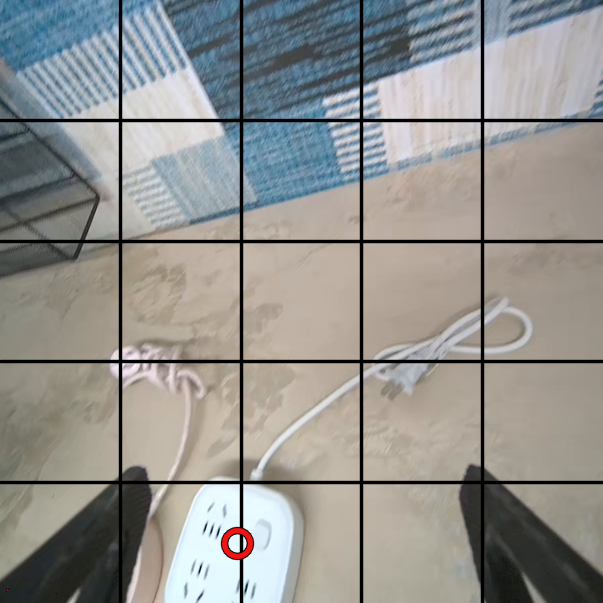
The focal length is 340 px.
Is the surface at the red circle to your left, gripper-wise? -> Yep.
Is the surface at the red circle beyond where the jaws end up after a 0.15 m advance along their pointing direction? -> Nope.
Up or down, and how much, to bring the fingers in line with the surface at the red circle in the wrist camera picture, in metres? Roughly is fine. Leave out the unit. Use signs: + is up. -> -0.19
